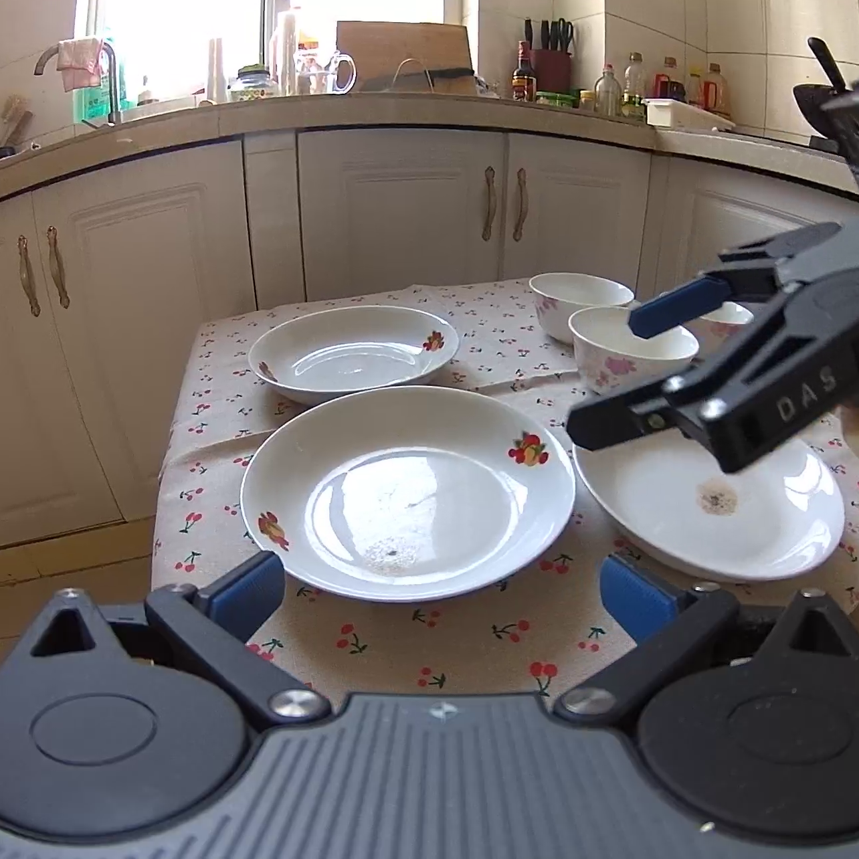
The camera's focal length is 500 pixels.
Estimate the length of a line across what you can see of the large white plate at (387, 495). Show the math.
True span ≈ 17.4 cm
Edge pixels: (241, 494), (574, 494)
Span in the image = 574 - 241 = 333 px
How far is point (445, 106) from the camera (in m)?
0.686
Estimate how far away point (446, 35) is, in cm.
100.6
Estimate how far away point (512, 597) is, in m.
0.234
